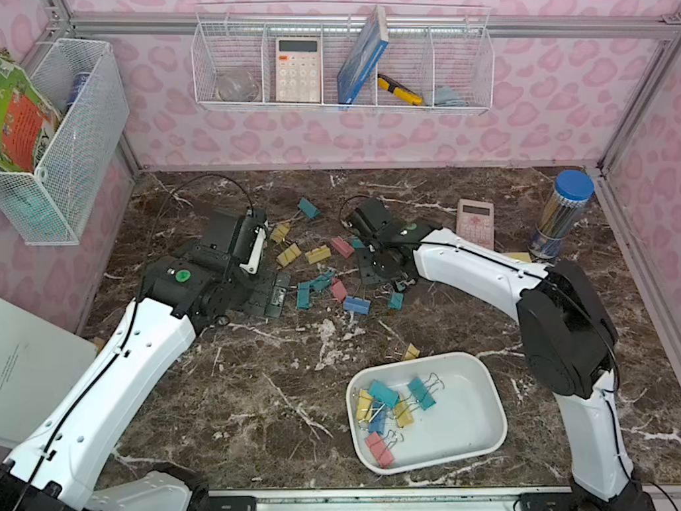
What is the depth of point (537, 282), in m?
0.56
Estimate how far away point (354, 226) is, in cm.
79.5
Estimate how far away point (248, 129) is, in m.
1.19
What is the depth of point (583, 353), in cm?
54.4
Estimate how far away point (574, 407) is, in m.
0.57
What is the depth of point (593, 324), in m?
0.56
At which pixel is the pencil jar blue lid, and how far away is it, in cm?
(573, 188), 92.7 cm
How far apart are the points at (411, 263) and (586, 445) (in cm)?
30.8
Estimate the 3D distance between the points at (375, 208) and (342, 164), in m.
0.50
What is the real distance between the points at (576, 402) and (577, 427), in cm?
6.0
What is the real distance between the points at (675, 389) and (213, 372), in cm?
82.8
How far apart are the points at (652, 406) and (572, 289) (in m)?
0.49
